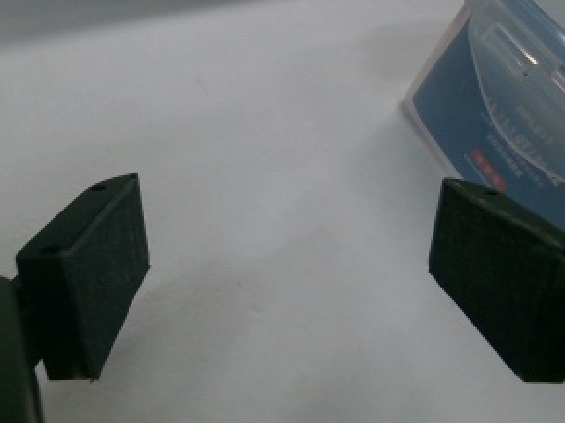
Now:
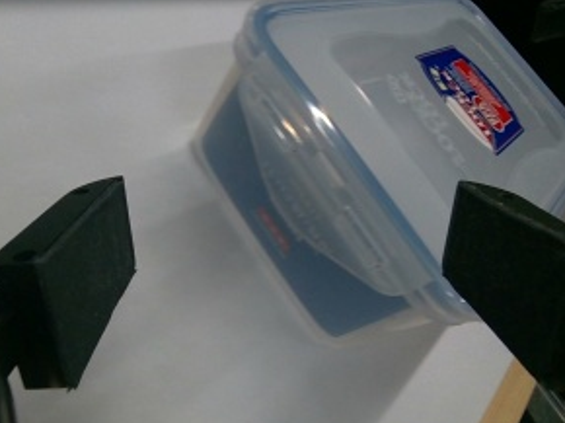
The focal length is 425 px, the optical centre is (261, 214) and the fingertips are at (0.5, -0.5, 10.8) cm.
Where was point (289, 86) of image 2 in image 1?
[525, 10]
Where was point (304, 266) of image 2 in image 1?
[525, 201]
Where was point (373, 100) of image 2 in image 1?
out of view
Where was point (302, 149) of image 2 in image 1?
[537, 69]
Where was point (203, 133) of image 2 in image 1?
[416, 90]
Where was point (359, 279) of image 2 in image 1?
out of view
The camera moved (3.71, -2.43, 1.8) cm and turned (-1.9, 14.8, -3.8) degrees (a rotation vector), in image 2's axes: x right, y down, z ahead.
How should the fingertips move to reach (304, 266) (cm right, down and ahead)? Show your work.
In image 1: (525, 201)
Lens distortion: small
Corrected for the turn = (525, 201) rotated by (1.9, -14.8, 3.8) degrees = (392, 201)
Shift in x = 392 - 304 = 88 px
Pixels from centre = 392 - 261 = 131 px
Depth = (focal length * move right - pixels from centre * move ahead) / shift = (425 * 3.71 - 131 * 1.8) / 88 = (1576.75 - 235.8) / 88 = 1340.95 / 88 = 15.2 cm
Right of the camera = (x - centre x) * depth / focal length = (304 - 261) * 15.2 / 425 = 1.5 cm
Down from the camera = (y - centre y) * depth / focal length = (266 - 214) * 15.2 / 425 = 1.9 cm
Offset = (right, down, depth) - fingertips = (1.5, 1.9, 15.2) - (0.5, -0.5, 10.8) = (1.0, 2.4, 4.4) cm
Would the fingertips close on that exact spot? no
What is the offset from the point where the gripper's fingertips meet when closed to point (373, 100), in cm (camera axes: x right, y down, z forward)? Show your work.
In image 1: out of view, so can't triangulate
Depth by eye ~ 14.3 cm
Right of the camera = (x - centre x) * depth / focal length = (373 - 261) * 14.3 / 425 = 3.8 cm
Down from the camera = (y - centre y) * depth / focal length = (100 - 214) * 14.3 / 425 = -3.8 cm
Offset = (right, down, depth) - fingertips = (3.8, -3.8, 14.3) - (0.5, -0.5, 10.8) = (3.3, -3.3, 3.5) cm
Would the fingertips close on that exact spot? no
